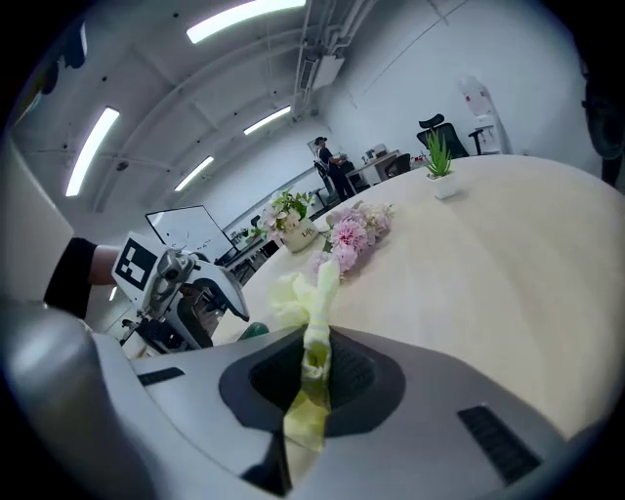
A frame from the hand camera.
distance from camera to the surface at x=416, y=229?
about 22.7 cm

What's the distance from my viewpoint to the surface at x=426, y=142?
about 136.7 cm

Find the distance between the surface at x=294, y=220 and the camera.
about 43.7 cm

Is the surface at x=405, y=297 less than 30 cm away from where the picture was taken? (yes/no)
yes

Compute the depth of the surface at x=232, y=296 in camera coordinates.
about 18.8 cm

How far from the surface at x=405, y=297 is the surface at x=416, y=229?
about 14.2 cm

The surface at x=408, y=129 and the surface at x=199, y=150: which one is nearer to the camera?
the surface at x=408, y=129

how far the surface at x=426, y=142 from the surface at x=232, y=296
about 245.4 cm

